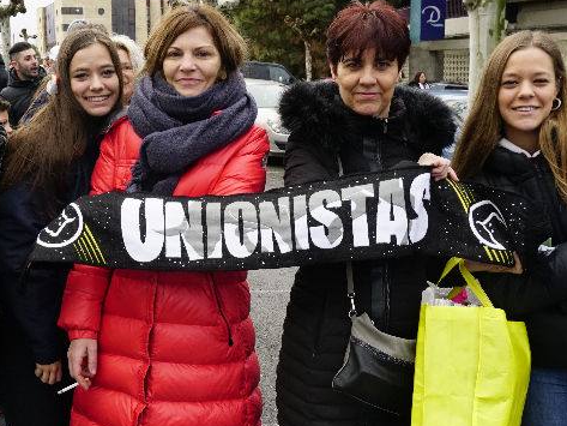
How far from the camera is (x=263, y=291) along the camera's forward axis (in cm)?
698

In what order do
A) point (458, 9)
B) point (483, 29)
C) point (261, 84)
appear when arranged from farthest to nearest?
point (458, 9)
point (261, 84)
point (483, 29)

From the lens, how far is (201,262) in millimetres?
2308

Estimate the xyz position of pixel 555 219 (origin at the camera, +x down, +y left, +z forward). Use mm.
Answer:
(18, -780, 2424)

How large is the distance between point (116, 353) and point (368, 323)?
76 cm

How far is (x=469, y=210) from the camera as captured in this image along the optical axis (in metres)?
2.36

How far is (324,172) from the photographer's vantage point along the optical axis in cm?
242

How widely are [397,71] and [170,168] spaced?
2.40 ft

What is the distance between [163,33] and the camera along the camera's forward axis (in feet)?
8.01

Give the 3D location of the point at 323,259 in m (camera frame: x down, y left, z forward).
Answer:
(0.14, -0.11, 2.34)

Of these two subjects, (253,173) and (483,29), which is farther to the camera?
(483,29)

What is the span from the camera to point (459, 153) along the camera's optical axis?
258 centimetres

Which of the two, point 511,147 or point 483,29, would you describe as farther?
point 483,29

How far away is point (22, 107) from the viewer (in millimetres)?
5952

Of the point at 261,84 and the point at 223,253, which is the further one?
the point at 261,84

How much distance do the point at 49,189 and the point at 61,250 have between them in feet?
0.95

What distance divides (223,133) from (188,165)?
139 mm

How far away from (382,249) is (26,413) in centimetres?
124

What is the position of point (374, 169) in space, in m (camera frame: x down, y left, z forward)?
(-0.13, -0.27, 2.42)

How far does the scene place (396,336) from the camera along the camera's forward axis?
7.80 ft

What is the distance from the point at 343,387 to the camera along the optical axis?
90.3 inches

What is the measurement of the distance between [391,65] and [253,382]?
1054 millimetres

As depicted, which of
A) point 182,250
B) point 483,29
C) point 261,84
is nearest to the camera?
point 182,250
